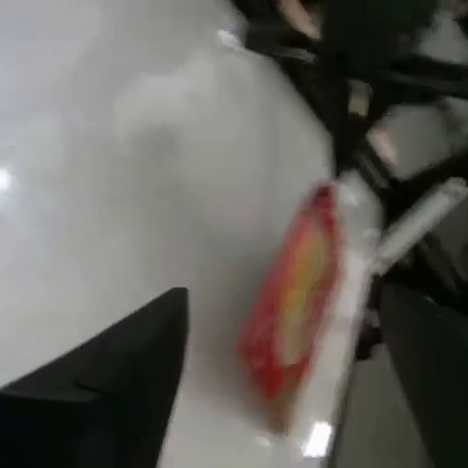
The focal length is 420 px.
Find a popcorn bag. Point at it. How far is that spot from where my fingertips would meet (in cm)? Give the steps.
Where the fingertips would meet: at (286, 311), depth ~ 11.0 cm
Popcorn bag: at (277, 342), depth ~ 26.1 cm
Ahead = object depth - fingertip depth = 26.1 - 11.0 = 15.1 cm
Right of the fingertips ~ 0.8 cm
Down from the fingertips ~ 4.6 cm
Straight-line distance = sqrt(ahead**2 + right**2 + down**2) = sqrt(15.1**2 + 0.8**2 + 4.6**2) = 15.8 cm
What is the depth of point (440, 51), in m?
0.90
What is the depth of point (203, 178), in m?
0.34
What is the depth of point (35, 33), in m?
0.27
